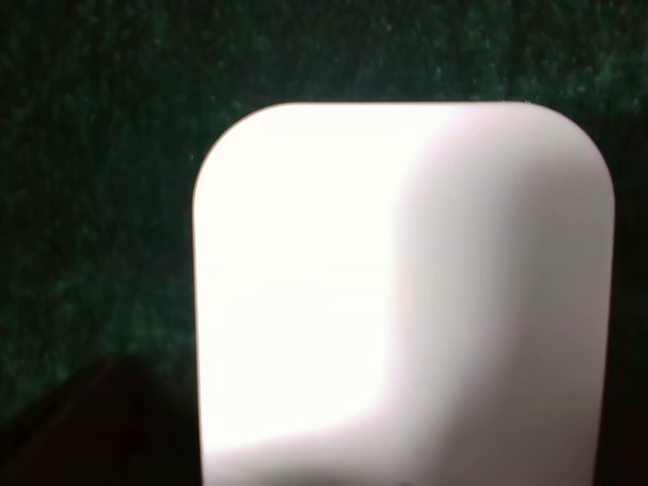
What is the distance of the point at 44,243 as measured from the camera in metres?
0.11

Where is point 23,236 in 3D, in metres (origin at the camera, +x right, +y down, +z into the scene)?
(-0.055, -0.001, 0.114)

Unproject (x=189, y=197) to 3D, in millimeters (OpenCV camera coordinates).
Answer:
(-24, -8, 112)

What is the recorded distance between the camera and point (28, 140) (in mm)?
110

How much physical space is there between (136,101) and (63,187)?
2.1 centimetres

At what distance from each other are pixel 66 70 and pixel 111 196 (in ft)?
0.07

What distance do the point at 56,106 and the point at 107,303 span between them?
0.04m

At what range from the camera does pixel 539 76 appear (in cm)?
10.6

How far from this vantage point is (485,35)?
10.5cm

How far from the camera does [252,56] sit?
0.11 m

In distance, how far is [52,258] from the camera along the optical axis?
0.12 metres

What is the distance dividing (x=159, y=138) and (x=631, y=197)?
0.08 meters

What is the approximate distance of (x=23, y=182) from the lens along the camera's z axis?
11.2cm

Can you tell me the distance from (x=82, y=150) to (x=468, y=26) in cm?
7.0

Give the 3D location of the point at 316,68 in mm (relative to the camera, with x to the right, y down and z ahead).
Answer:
(-1, -30, 107)

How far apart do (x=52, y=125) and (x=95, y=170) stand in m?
0.01

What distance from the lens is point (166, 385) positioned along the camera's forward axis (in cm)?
12.1

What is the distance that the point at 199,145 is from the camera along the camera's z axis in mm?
110
